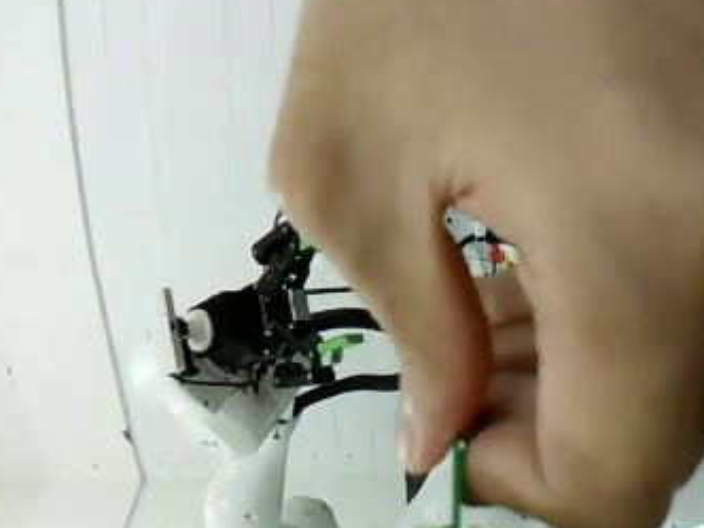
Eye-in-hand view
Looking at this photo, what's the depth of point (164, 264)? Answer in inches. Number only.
136.0
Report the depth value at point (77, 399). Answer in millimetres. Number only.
3714
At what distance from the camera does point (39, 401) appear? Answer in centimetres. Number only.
370.0
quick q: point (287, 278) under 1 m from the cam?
Yep.
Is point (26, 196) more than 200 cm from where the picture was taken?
Yep.
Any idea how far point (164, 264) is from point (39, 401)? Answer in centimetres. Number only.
106.3
